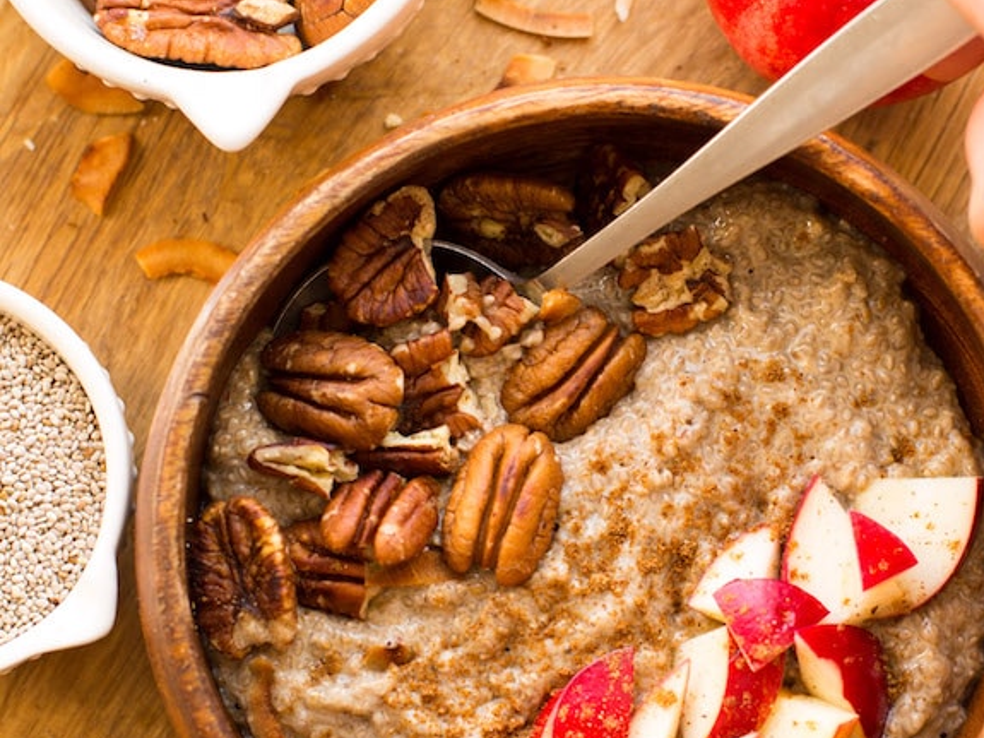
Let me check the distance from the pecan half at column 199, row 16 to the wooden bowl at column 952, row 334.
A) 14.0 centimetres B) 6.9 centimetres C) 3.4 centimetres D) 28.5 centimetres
A)

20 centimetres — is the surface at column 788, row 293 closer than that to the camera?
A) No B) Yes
A)

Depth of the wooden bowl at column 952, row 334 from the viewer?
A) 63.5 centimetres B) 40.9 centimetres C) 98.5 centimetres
B)

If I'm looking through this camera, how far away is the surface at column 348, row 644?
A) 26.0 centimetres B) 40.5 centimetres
B)

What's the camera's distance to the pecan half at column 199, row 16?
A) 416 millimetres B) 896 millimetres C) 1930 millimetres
A)

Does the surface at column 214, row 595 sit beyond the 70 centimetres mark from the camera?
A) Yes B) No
B)

